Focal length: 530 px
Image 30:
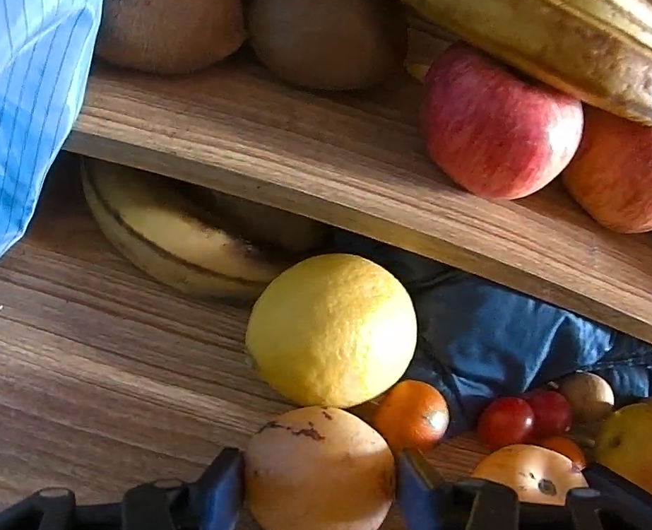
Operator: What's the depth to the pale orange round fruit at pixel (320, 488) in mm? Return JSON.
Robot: {"value_mm": 124}
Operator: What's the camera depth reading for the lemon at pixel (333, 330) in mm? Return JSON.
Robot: {"value_mm": 174}
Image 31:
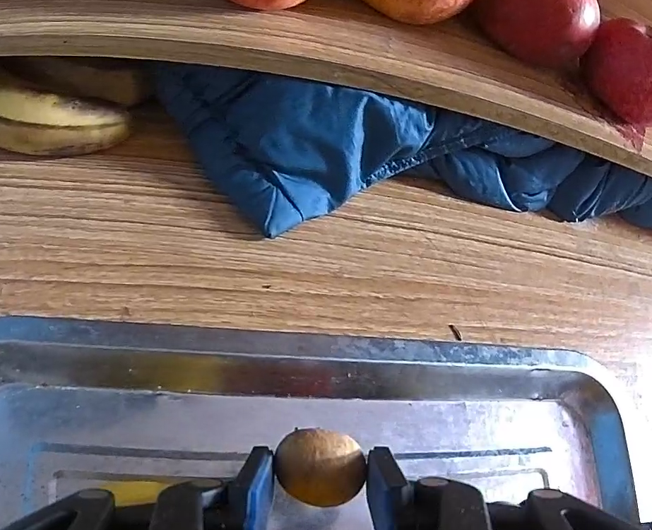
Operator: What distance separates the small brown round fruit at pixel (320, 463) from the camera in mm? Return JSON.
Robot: {"value_mm": 136}
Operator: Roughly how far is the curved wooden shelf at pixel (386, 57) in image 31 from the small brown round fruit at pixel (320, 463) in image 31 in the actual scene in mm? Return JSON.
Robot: {"value_mm": 174}
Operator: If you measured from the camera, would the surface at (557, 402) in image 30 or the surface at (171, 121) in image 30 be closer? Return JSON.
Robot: {"value": "surface at (171, 121) in image 30"}
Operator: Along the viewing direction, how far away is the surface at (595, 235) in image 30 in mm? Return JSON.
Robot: {"value_mm": 217}
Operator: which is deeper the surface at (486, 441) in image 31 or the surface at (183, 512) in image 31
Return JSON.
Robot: {"value": "surface at (486, 441) in image 31"}
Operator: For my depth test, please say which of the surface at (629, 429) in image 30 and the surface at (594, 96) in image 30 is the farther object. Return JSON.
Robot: {"value": "surface at (629, 429) in image 30"}
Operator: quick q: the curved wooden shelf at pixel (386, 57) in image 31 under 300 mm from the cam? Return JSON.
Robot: {"value": true}
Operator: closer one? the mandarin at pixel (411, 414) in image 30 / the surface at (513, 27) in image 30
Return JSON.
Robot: {"value": "surface at (513, 27) in image 30"}
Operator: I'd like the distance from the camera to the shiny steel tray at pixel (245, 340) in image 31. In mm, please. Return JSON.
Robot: {"value_mm": 188}
